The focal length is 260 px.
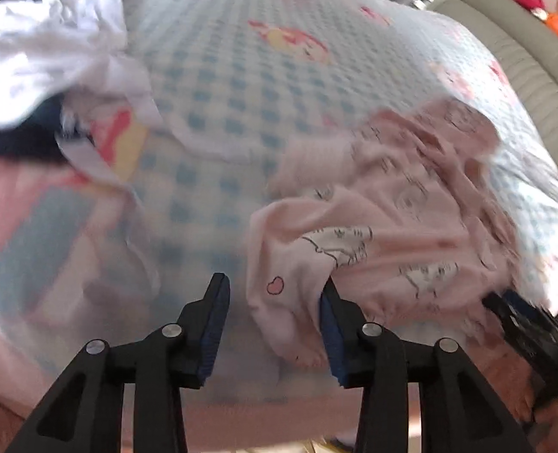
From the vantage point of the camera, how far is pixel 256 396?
111 mm

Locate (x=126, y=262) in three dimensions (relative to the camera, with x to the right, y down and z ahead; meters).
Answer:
(-0.067, 0.017, 0.103)

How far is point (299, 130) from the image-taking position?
7.95 inches

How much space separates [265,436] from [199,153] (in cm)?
17.0

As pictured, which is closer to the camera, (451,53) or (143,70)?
(143,70)

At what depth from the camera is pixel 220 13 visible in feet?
0.911

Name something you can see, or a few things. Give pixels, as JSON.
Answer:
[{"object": "padded headboard", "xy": [541, 70]}]

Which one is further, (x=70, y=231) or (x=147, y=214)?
(x=147, y=214)

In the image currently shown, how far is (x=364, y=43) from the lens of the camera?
39.6 centimetres

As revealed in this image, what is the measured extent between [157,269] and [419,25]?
3.443 feet

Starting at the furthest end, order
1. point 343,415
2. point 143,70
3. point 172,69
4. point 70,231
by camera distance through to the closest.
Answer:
point 172,69 → point 143,70 → point 343,415 → point 70,231

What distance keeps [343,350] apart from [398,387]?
21mm

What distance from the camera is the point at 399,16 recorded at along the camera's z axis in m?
0.659

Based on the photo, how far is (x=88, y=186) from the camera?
0.100 m

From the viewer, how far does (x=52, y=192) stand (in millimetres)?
86

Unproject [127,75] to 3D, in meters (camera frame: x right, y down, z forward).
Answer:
(-0.108, -0.107, 0.143)

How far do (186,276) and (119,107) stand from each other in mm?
122

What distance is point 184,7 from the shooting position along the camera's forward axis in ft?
0.859
